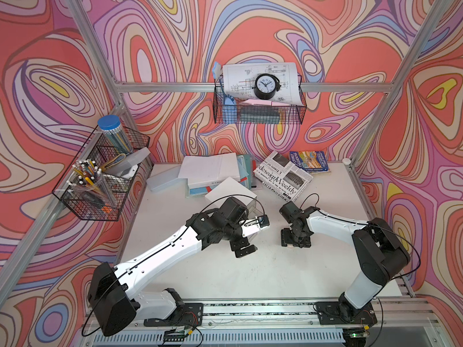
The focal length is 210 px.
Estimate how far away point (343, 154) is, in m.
1.24
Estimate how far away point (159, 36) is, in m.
0.79
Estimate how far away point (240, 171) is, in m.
1.12
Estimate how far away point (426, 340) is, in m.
0.71
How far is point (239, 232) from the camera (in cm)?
64.6
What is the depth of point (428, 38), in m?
0.76
